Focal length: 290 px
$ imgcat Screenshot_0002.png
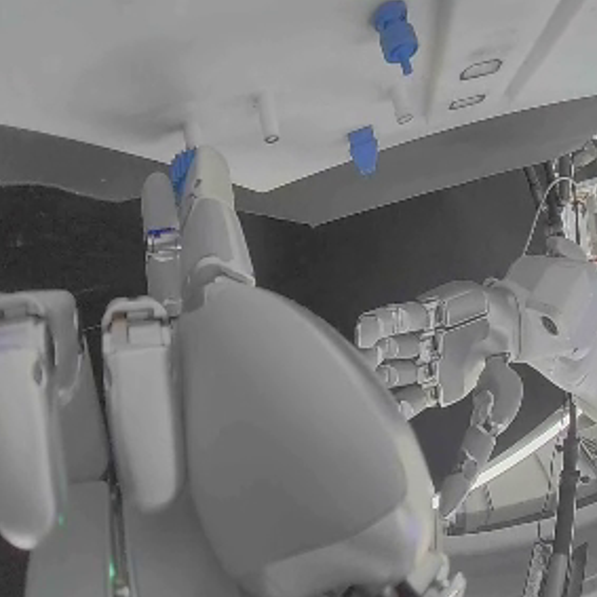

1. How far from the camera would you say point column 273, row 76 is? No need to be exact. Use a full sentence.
In this image, the depth of point column 273, row 76 is roughly 4 inches.
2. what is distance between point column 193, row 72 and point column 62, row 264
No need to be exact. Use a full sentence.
The direct distance between point column 193, row 72 and point column 62, row 264 works out to 22 inches.
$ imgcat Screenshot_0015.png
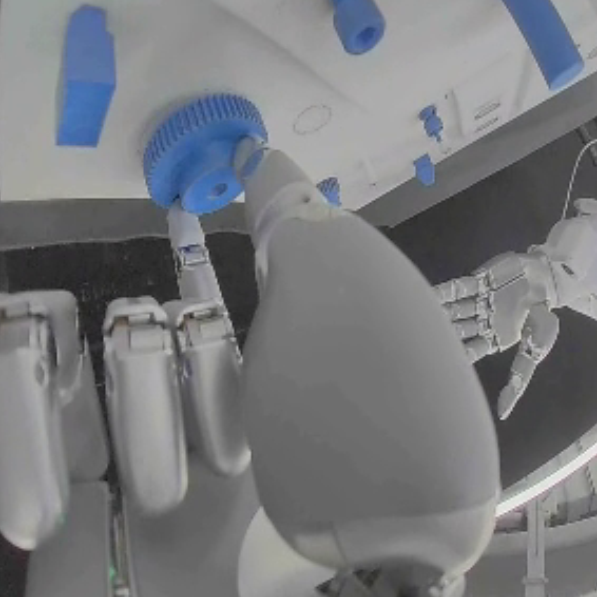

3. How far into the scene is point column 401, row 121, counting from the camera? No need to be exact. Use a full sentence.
The camera is separated from point column 401, row 121 by 7 inches.
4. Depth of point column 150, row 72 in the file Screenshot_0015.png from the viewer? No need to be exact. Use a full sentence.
Point column 150, row 72 in the file Screenshot_0015.png sits 3 inches from the camera.
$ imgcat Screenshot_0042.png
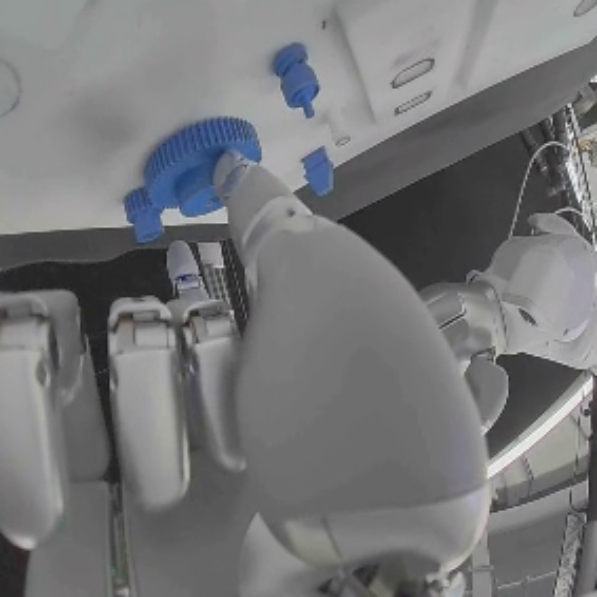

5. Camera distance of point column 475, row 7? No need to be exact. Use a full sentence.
In camera coordinates, point column 475, row 7 has a depth of 3 inches.
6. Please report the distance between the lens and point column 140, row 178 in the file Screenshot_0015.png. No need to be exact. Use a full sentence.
The image puts point column 140, row 178 in the file Screenshot_0015.png at a depth of 5 inches.
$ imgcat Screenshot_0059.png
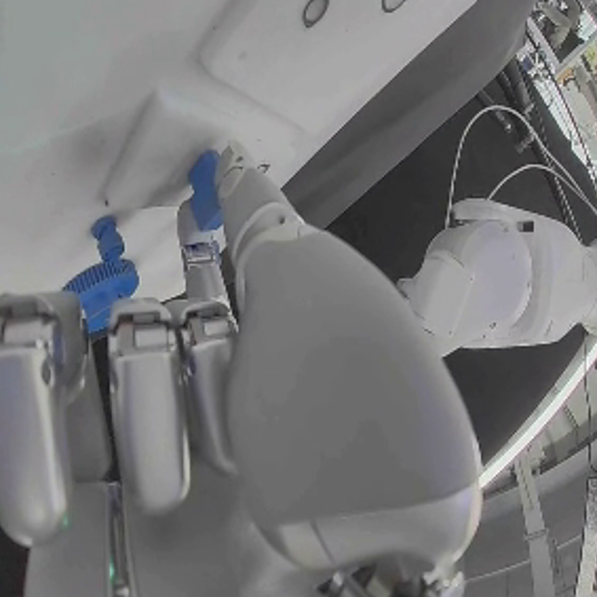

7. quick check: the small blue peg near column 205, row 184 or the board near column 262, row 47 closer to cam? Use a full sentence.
Of the small blue peg near column 205, row 184 and the board near column 262, row 47, the shallower in depth is the board.
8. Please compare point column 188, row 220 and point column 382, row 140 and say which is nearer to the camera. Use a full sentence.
Weighing point column 188, row 220 against point column 382, row 140 for camera distance, the nearer is point column 188, row 220.
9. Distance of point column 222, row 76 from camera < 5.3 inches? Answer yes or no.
Yes
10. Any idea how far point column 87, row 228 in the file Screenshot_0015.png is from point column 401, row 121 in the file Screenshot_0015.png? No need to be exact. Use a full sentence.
Between point column 87, row 228 in the file Screenshot_0015.png and point column 401, row 121 in the file Screenshot_0015.png, the distance is 9 inches.
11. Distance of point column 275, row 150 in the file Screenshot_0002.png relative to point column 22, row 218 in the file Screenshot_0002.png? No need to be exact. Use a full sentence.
The distance of point column 22, row 218 in the file Screenshot_0002.png from point column 275, row 150 in the file Screenshot_0002.png is about 22 inches.
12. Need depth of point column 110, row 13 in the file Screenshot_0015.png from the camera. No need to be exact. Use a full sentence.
The depth of point column 110, row 13 in the file Screenshot_0015.png is 2 inches.
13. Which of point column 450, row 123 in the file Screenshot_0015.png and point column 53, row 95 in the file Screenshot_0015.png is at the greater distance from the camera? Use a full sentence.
Given point column 450, row 123 in the file Screenshot_0015.png and point column 53, row 95 in the file Screenshot_0015.png, the farther one from the lens is point column 450, row 123 in the file Screenshot_0015.png.
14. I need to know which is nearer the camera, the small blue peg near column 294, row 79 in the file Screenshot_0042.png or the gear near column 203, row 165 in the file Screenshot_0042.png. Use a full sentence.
For the small blue peg near column 294, row 79 in the file Screenshot_0042.png versus the gear near column 203, row 165 in the file Screenshot_0042.png, closer to the camera is the small blue peg.
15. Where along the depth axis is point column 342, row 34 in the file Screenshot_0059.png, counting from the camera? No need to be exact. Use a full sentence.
Point column 342, row 34 in the file Screenshot_0059.png has a depth from the camera of 4 inches.
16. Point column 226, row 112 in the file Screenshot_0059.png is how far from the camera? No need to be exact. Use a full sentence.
The z-distance from the camera to point column 226, row 112 in the file Screenshot_0059.png is 5 inches.
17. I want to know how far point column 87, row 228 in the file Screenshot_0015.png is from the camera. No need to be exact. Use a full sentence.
The depth at point column 87, row 228 in the file Screenshot_0015.png is 6 inches.
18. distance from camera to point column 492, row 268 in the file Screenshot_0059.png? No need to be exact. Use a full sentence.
The depth of point column 492, row 268 in the file Screenshot_0059.png is 8 inches.
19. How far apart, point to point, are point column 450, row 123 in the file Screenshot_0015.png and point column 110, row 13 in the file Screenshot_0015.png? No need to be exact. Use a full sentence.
distance from point column 450, row 123 in the file Screenshot_0015.png to point column 110, row 13 in the file Screenshot_0015.png is roughly 10 inches
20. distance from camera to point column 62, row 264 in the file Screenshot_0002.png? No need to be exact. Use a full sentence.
Point column 62, row 264 in the file Screenshot_0002.png appears at a camera distance of 18 inches.
